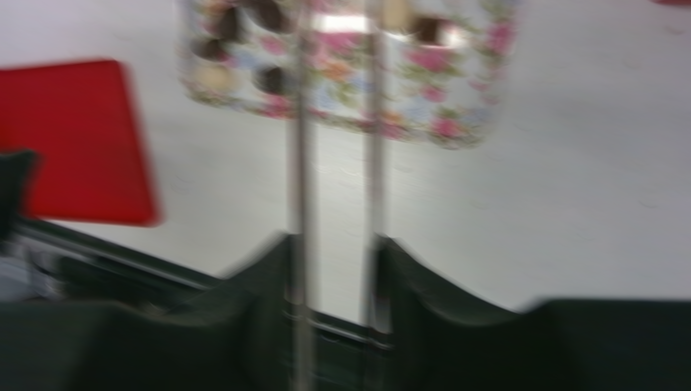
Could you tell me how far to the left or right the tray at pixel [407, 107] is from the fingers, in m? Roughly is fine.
It comes to 0.06m right.
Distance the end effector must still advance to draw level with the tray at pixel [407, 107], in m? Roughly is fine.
Roughly 0.18m ahead of the tips.
